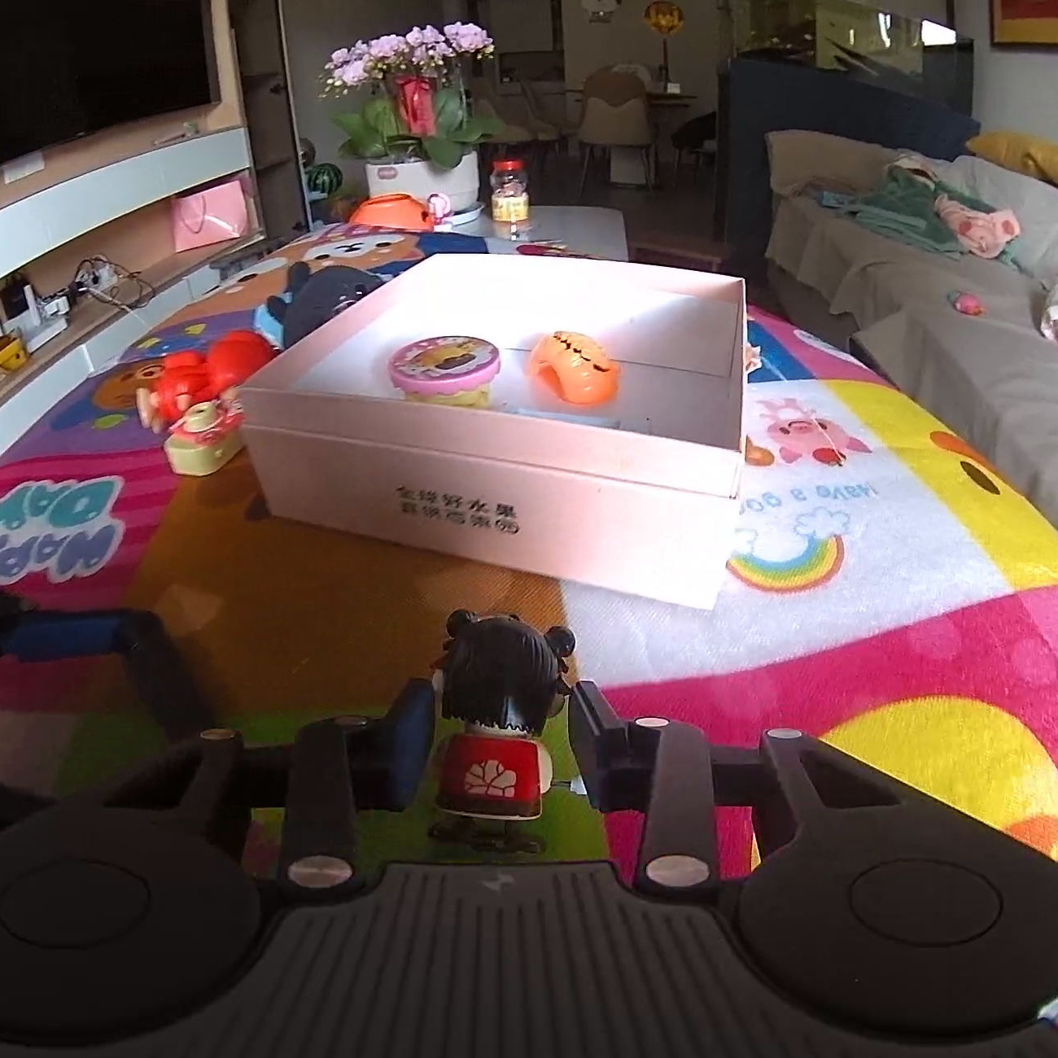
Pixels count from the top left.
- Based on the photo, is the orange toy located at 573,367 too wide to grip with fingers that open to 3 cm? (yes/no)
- yes
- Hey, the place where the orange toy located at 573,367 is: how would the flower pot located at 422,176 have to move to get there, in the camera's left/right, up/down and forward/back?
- right by 20.1 cm, down by 68.2 cm, back by 77.4 cm
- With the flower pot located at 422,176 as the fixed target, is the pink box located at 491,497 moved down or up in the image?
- up
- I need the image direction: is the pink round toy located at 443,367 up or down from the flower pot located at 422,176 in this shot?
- down
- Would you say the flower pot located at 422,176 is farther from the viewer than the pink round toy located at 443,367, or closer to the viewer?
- farther
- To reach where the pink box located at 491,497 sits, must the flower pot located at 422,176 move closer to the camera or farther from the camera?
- closer
